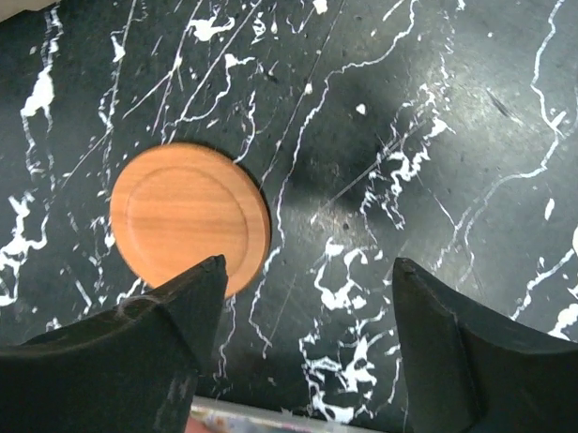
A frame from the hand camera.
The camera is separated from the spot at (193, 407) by 11.3 centimetres.
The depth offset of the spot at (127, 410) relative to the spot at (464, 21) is -9.2 centimetres.
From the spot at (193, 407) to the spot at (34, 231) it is 19.6 centimetres.
